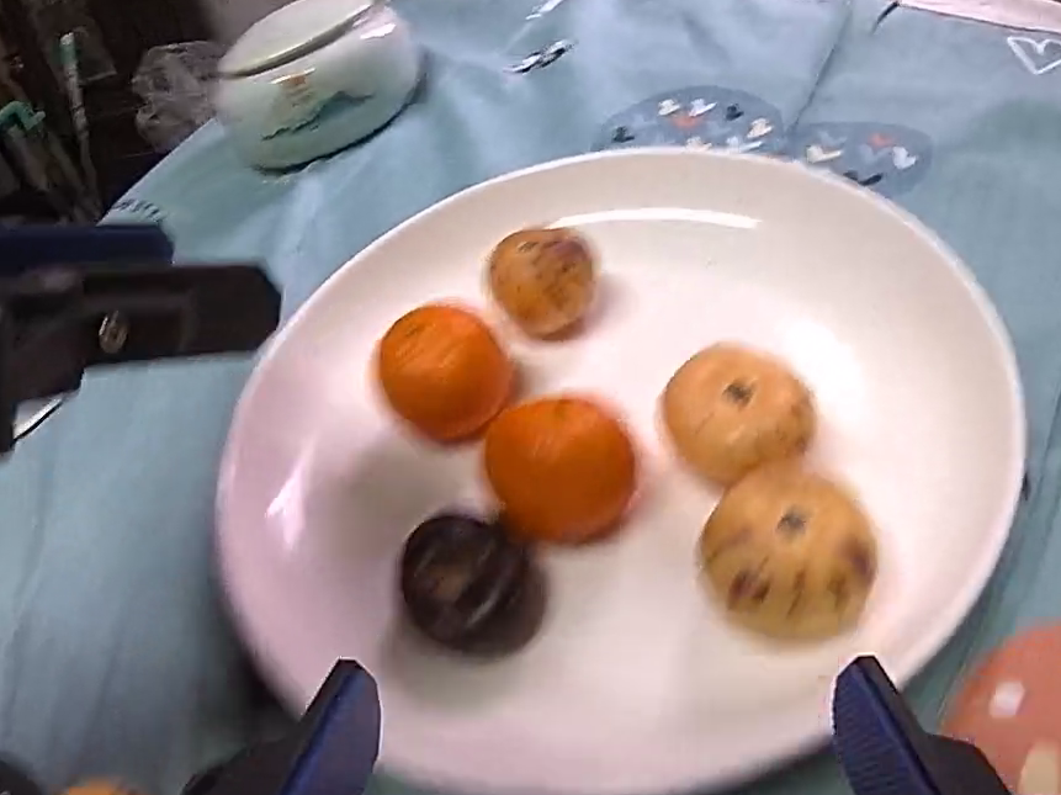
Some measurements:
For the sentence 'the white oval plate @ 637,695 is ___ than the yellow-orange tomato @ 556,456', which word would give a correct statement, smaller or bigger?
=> bigger
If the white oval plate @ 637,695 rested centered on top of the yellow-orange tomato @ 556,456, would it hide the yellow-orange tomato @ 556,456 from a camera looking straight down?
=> yes
